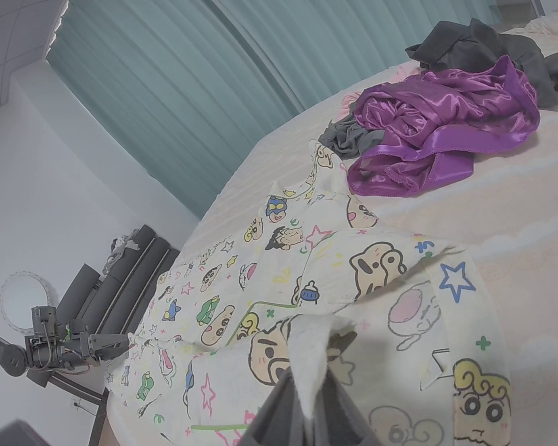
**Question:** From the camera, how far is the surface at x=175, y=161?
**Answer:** 196.2 cm

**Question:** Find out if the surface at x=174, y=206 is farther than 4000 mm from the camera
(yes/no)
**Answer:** no

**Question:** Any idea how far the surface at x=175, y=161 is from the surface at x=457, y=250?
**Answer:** 226.5 cm

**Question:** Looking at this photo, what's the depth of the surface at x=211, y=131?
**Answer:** 170.6 cm

